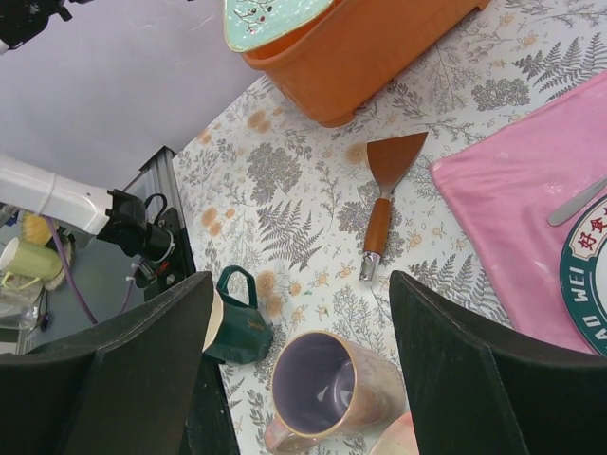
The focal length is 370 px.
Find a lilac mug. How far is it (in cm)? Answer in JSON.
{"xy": [336, 388], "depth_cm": 37.8}
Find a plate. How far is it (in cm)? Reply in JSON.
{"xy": [584, 251], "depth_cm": 33.0}
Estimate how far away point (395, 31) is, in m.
0.499
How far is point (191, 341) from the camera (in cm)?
12.0
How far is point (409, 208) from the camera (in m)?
0.467
